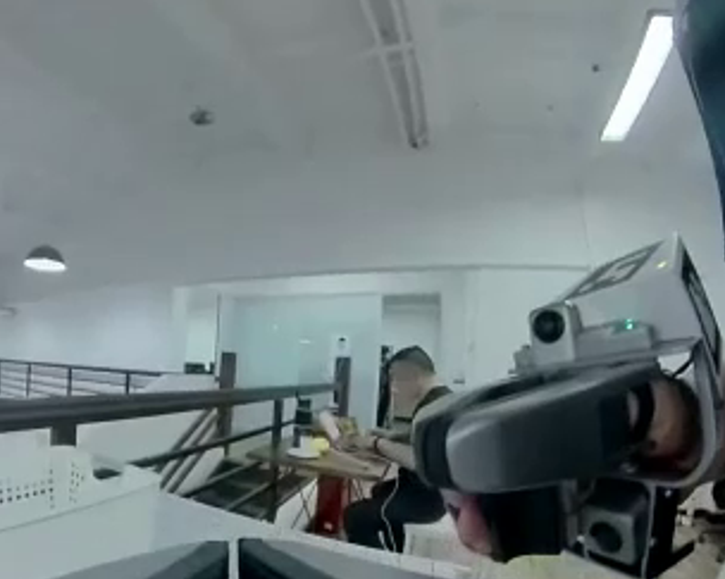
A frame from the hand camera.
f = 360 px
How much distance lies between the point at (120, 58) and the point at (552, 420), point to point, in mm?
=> Somewhere around 3611 millimeters.
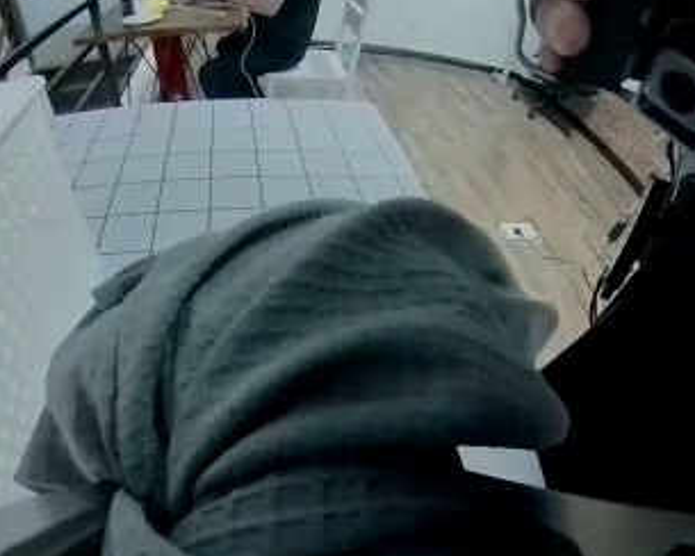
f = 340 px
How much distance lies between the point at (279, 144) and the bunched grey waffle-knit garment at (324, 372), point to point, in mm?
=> Somewhere around 517 millimeters.
